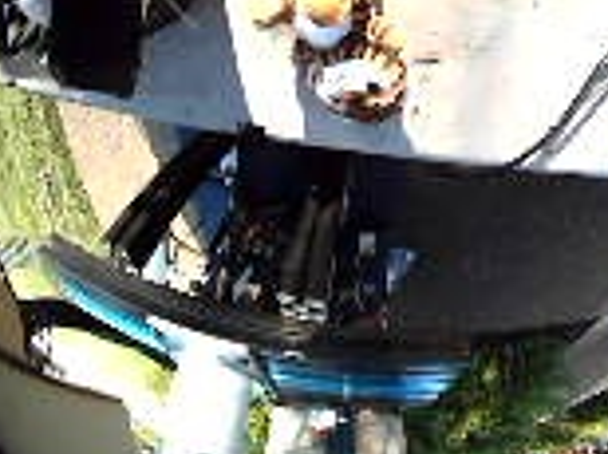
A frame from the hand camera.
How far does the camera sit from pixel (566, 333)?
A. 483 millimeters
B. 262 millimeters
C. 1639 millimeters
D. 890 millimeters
C
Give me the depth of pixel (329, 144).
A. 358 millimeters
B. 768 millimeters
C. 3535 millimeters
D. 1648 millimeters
A
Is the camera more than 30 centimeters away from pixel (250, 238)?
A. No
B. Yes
B
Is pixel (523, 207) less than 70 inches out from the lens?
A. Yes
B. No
A
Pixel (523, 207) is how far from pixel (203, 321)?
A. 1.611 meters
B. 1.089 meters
B
